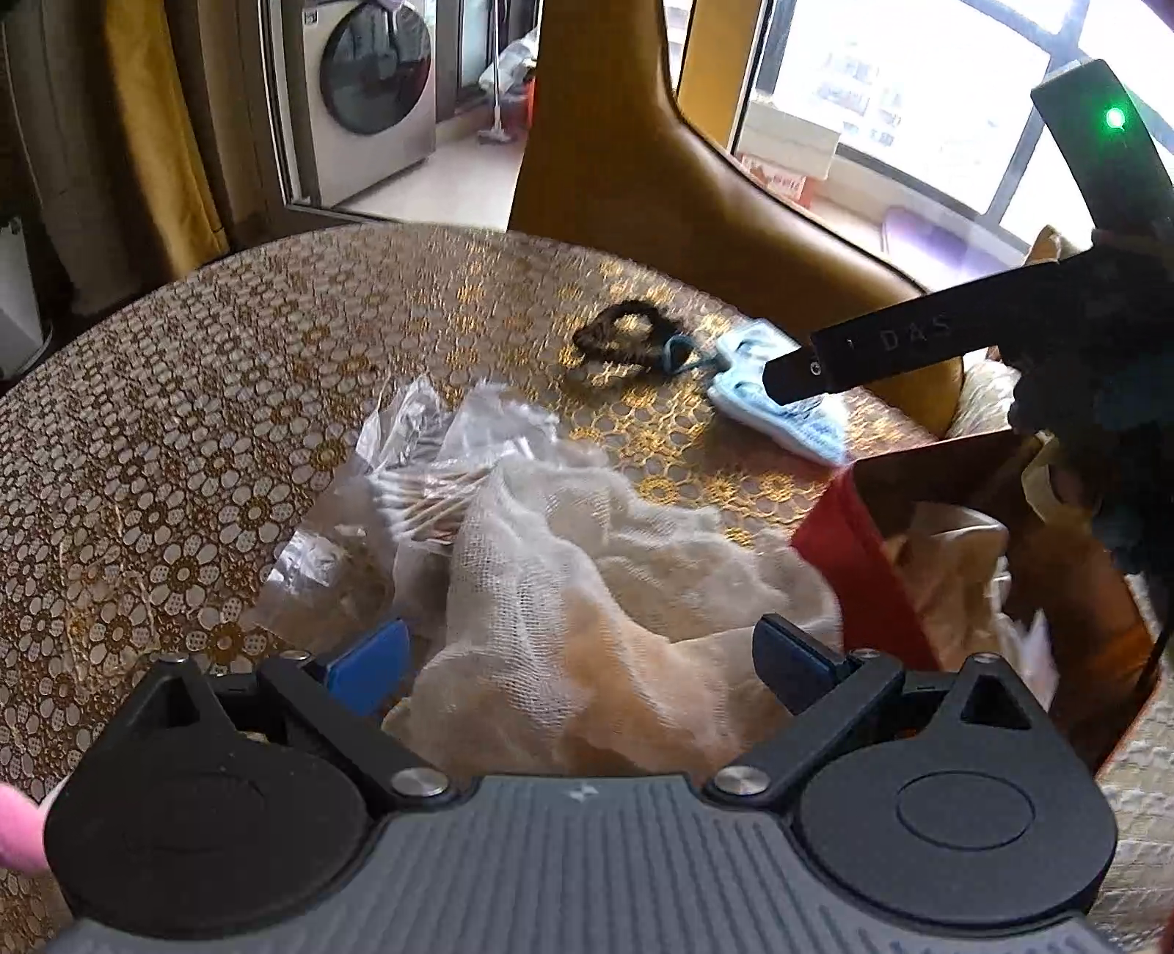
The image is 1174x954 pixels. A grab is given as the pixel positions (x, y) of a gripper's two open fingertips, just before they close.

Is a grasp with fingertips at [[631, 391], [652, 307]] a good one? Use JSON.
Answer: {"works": true}

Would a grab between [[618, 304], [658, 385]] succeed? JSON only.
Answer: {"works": true}

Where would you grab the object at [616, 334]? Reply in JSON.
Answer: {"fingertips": [[583, 313], [687, 382]]}

